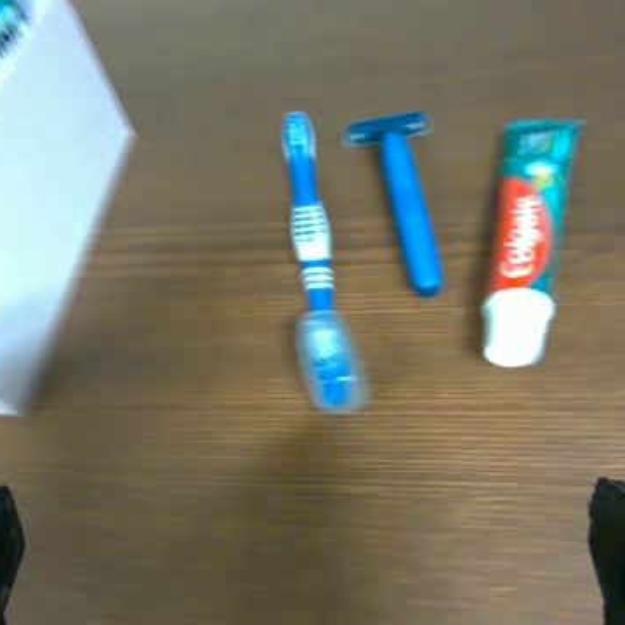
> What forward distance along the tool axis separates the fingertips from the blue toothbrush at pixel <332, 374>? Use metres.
0.107 metres in the pointing direction.
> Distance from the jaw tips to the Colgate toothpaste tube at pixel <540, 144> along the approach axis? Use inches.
Roughly 7.9 inches.
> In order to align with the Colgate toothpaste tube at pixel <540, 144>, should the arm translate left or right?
Looks like right.
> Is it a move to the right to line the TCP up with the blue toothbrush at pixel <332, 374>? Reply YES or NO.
YES.
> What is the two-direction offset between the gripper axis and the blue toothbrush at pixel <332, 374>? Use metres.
Shift 0.015 metres right and 0.036 metres down.
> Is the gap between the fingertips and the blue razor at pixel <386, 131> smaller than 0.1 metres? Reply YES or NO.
NO.
